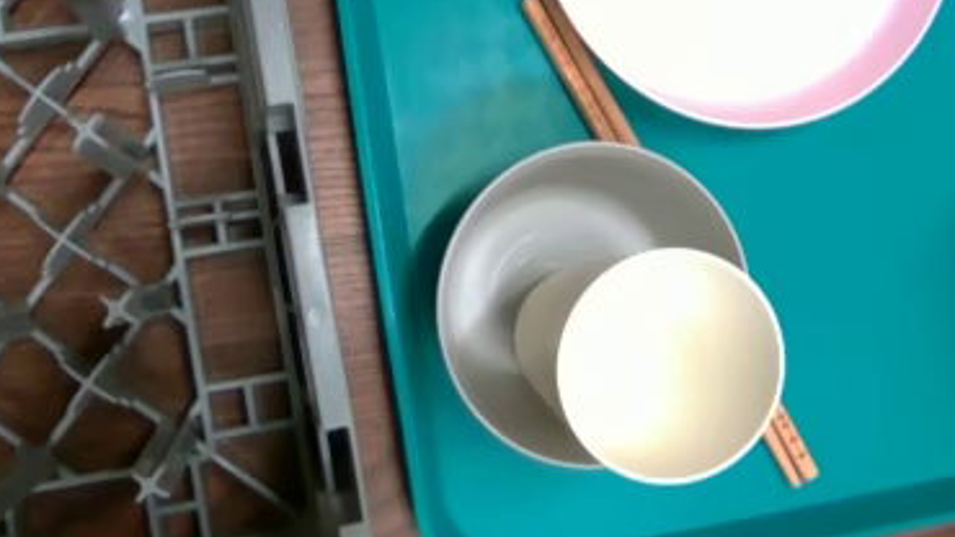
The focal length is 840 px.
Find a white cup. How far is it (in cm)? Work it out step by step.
Location: (649, 336)
Edges: (544, 395), (780, 341)
Span in pixels = sqrt((780 - 544)**2 + (395 - 341)**2) = 242 px
True span ~ 8.0 cm
Depth = focal length * true span / span in pixels = 840 * 8.0 / 242 = 27.8 cm
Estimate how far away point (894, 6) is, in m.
0.356
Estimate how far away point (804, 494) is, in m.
0.372
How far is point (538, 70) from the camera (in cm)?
35.0
